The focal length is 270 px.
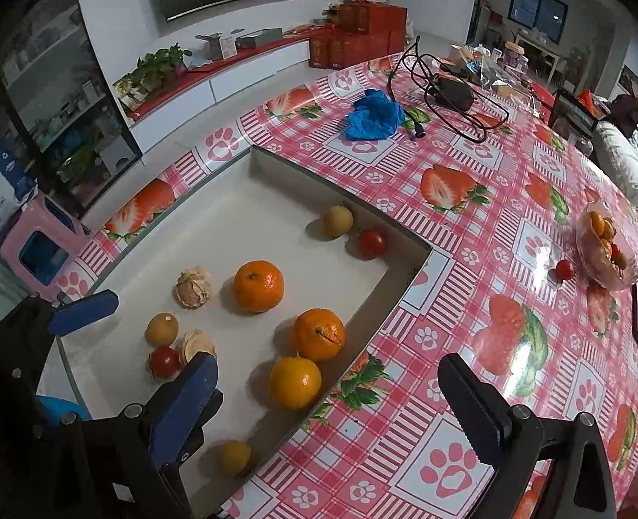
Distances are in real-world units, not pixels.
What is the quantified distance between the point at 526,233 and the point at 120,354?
1.434ft

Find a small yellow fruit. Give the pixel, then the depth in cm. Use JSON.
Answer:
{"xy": [235, 458], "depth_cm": 12.8}

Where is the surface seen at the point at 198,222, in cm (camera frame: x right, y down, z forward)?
(-12.3, -3.9, 25.1)

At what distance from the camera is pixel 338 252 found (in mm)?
227

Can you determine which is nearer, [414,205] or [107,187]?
[414,205]

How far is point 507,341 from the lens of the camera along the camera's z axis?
0.180 metres

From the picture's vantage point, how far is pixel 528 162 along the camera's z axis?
30.7 cm

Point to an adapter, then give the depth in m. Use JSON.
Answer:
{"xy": [453, 91], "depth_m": 0.349}

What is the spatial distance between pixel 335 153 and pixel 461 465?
0.336m

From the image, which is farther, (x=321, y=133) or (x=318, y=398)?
(x=321, y=133)

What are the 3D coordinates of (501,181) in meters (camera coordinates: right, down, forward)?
(0.235, -0.105, 0.277)

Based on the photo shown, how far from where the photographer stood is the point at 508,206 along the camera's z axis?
25.7 cm

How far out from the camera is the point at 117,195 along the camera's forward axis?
1.087m

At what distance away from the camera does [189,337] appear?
165 mm

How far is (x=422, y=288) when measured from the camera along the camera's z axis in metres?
0.209

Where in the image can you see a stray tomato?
(564, 269)

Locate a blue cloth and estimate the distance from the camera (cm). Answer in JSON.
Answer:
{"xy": [374, 115], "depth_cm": 33.0}

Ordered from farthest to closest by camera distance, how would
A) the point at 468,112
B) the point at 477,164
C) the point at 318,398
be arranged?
the point at 468,112
the point at 477,164
the point at 318,398

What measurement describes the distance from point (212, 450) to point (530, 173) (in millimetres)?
501

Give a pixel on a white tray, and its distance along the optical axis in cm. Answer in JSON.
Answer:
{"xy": [332, 188], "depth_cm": 22.8}

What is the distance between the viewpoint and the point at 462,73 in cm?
58.8

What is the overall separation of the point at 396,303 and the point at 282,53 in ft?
6.721
